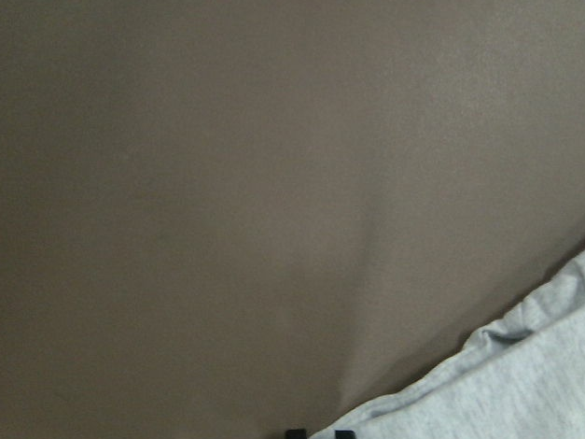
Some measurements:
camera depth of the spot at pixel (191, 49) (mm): 158
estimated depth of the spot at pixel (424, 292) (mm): 170
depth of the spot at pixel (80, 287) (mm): 145
